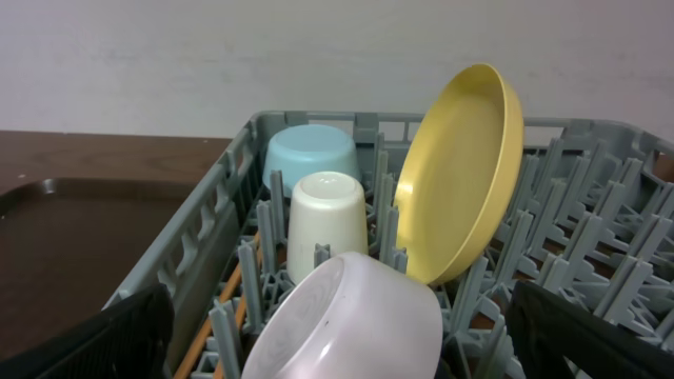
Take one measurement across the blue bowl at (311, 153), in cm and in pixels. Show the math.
True size: about 10.2 cm
Edge pixels: (265, 167), (355, 145)
Apparent size = sqrt((355 - 265)^2 + (167 - 145)^2) = 93 px
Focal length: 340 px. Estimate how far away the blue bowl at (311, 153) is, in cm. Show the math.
Depth = focal length * true size / apparent size = 340 * 10.2 / 93 = 37.3 cm
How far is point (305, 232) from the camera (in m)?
0.267
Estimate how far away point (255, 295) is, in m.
0.259
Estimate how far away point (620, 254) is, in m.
0.340
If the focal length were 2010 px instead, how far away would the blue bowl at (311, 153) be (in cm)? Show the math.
Depth = focal length * true size / apparent size = 2010 * 10.2 / 93 = 220.5 cm
